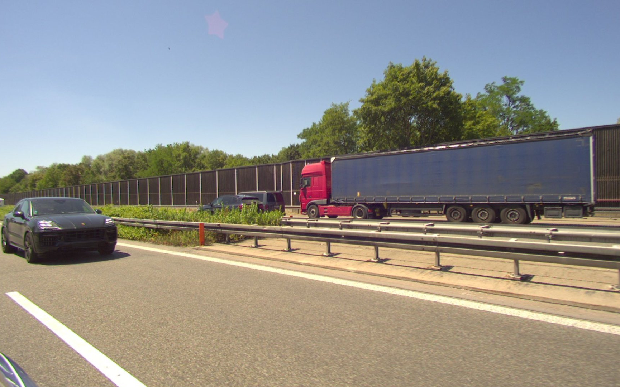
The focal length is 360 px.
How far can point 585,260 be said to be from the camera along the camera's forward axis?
5.17 metres

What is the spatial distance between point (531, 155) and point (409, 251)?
13.0 meters

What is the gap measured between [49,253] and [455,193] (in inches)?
698

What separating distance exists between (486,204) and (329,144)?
20.8 metres

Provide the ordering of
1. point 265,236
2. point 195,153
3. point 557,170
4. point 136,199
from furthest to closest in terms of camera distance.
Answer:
1. point 195,153
2. point 136,199
3. point 557,170
4. point 265,236

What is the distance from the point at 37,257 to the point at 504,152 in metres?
19.0

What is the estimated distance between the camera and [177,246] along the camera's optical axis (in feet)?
39.7

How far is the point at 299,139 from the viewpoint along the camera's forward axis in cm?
4578

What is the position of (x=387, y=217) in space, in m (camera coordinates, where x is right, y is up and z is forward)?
(4.63, -1.36, 21.43)

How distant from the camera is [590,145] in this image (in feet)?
50.1

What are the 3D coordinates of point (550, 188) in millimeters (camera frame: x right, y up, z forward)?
(10618, 199, 16131)

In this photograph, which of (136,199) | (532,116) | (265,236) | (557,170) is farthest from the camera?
(136,199)

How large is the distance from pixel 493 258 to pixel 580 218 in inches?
514

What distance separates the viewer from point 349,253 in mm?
8944

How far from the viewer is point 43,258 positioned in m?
10.1

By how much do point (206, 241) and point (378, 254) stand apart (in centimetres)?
612

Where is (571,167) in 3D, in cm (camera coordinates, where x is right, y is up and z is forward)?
(1119, 110, 1567)

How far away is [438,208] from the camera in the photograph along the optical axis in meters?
19.8

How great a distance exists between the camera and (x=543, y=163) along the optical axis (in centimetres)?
1631

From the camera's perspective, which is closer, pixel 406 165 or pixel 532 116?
pixel 406 165

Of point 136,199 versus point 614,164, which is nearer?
point 614,164

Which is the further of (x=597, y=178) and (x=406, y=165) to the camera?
(x=406, y=165)

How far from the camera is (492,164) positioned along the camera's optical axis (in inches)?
696
